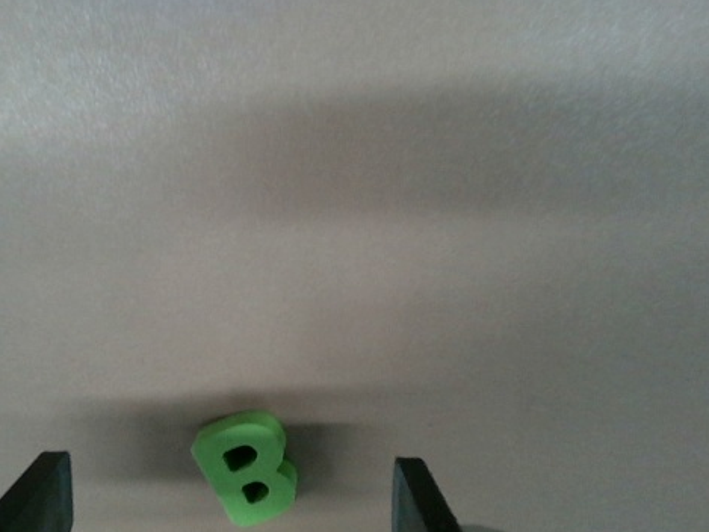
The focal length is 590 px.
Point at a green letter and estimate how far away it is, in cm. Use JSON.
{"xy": [239, 449], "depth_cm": 17.1}
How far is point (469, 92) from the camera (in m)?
0.145
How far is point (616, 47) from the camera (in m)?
0.141
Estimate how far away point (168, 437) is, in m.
0.175
